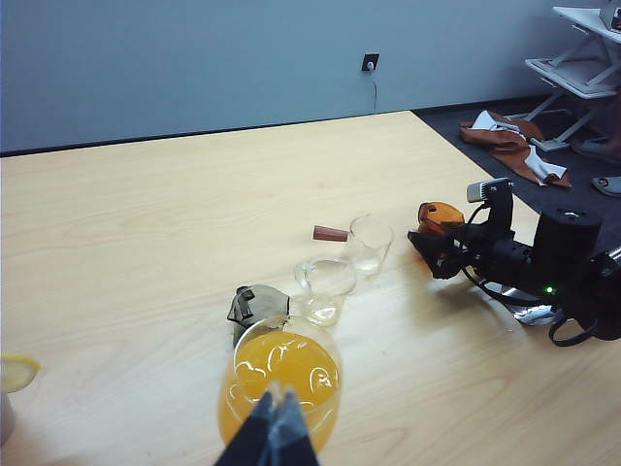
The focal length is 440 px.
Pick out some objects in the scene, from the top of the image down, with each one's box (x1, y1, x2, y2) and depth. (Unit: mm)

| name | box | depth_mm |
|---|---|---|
| white folding stand | [508, 7, 621, 151] | 2670 |
| brown cloth | [460, 111, 572, 187] | 2782 |
| gray shoe | [572, 140, 621, 166] | 2893 |
| clear glass cup | [345, 215, 394, 275] | 655 |
| brown wooden handle | [312, 225, 348, 242] | 579 |
| clear glass cup | [294, 257, 356, 326] | 577 |
| yellow lemon slice | [1, 352, 40, 392] | 324 |

